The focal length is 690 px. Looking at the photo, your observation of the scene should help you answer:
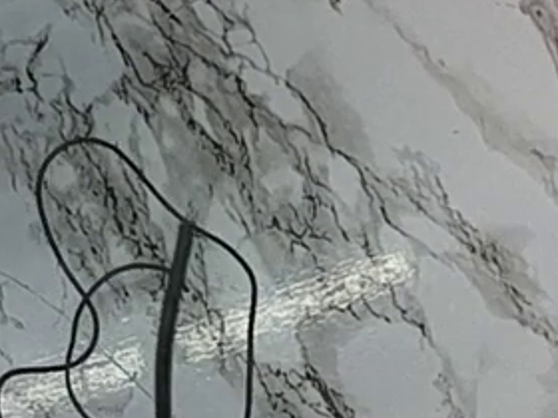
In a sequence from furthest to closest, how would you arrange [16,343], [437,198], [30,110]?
1. [437,198]
2. [30,110]
3. [16,343]

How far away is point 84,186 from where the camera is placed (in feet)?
0.898

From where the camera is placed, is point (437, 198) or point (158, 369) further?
point (437, 198)

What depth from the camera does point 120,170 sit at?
277 mm

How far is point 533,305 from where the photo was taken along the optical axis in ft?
0.967

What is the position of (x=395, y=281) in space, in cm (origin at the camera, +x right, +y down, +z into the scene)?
(4.9, 3.0, 28.6)

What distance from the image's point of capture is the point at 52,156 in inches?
10.79

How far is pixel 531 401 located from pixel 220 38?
212 mm

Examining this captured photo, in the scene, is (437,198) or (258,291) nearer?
(258,291)

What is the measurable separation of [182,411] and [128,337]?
0.036 metres

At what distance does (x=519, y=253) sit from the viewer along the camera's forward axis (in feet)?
0.980

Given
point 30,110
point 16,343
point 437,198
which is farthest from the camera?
point 437,198

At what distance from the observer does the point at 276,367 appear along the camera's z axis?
0.887ft

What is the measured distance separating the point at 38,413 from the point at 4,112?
0.127m

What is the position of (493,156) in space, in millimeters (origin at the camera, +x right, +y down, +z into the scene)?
(99, -23, 307)

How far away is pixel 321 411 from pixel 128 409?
0.252 ft

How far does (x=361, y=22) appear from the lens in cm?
31.2

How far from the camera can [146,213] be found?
27.5cm

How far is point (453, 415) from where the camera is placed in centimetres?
27.8

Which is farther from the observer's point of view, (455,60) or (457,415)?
(455,60)

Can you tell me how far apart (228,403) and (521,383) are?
5.07 inches

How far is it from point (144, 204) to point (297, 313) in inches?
3.01

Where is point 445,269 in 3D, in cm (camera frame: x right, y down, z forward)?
(7.2, 2.6, 29.1)
